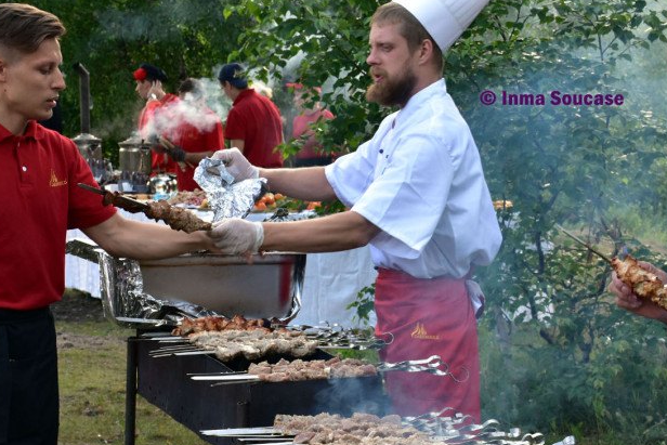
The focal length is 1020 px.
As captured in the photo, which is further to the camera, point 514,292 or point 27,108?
point 514,292

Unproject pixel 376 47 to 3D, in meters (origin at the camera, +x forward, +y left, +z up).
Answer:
(3.98, -0.17, 0.68)

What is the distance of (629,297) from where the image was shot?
114 inches

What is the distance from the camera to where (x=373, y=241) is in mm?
3765

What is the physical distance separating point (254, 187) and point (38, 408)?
4.05 feet

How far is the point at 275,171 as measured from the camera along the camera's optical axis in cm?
466

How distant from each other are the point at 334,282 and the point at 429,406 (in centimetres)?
494

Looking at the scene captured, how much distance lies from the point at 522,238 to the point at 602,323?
783 millimetres

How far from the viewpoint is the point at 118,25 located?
15369 millimetres

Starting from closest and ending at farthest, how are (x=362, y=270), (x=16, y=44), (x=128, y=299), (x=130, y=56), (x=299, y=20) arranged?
(x=16, y=44), (x=128, y=299), (x=299, y=20), (x=362, y=270), (x=130, y=56)

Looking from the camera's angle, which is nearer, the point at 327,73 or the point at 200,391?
the point at 200,391

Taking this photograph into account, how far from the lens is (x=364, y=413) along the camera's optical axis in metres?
3.28

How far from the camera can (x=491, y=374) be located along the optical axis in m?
6.88

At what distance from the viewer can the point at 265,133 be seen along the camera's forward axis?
30.6 feet

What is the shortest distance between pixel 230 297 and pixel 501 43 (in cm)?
279

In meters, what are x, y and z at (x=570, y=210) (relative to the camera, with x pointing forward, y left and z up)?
(6.69, -1.56, 0.08)

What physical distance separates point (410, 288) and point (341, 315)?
481 cm

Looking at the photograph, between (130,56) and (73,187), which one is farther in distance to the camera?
(130,56)

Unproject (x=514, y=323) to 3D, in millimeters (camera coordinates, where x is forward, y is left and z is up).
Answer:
(6797, -1219, -677)

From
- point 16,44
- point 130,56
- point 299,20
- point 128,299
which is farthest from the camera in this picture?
point 130,56

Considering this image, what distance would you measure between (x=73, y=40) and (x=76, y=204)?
40.0ft

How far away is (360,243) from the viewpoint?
12.1 feet

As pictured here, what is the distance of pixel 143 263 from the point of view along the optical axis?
434cm
